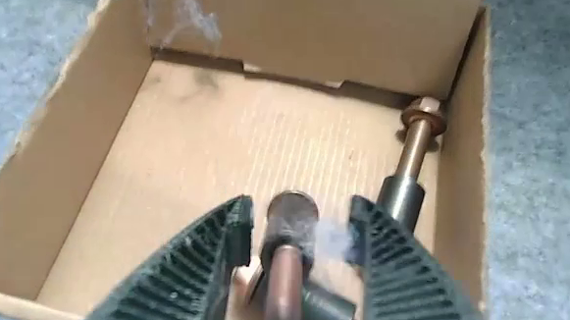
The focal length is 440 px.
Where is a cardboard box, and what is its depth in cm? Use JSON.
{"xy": [311, 16], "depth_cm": 19.5}
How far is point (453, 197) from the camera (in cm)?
16.9
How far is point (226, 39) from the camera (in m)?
0.210
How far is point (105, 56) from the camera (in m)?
0.186
